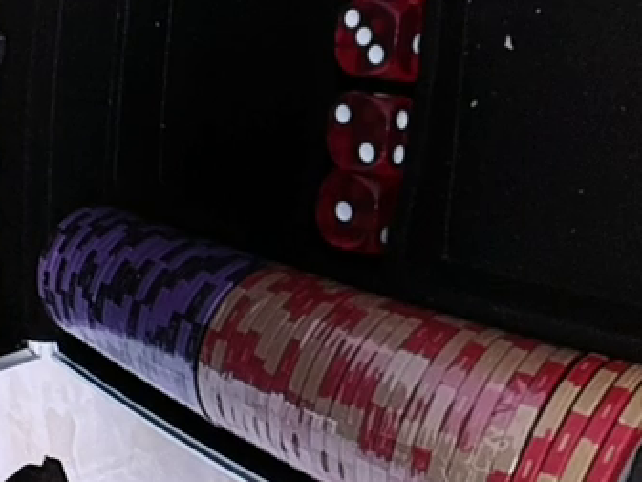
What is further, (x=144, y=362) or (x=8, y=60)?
(x=8, y=60)

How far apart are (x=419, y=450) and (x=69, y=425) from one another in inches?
8.28

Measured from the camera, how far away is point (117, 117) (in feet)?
0.603

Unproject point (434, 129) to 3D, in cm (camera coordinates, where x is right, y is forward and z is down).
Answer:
(2.2, 12.7, -2.1)

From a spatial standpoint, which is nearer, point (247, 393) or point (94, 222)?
point (247, 393)

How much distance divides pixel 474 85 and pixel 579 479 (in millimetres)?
74

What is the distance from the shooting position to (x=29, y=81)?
17.9 centimetres

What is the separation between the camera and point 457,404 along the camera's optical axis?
10.3 centimetres

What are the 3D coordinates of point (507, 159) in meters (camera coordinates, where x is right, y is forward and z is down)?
(0.035, 0.123, -0.015)

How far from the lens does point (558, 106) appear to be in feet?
0.379

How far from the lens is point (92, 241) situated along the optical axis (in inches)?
6.63

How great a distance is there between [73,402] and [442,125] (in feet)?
0.678

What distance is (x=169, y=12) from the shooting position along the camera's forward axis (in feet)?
0.577

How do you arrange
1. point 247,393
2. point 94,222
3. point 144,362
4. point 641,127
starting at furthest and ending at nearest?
point 94,222, point 144,362, point 247,393, point 641,127

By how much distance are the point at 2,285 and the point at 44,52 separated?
2.87 inches

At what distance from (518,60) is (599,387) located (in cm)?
6.1

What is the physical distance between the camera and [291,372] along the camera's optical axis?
0.122 meters

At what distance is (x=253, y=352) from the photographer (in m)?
0.128

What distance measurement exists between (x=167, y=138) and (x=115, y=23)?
0.119ft

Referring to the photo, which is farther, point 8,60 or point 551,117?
point 8,60

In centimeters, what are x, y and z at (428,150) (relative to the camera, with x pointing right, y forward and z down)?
(2.1, 12.8, -1.7)

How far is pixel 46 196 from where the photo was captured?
0.182 metres

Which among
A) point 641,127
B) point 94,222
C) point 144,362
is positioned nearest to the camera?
point 641,127
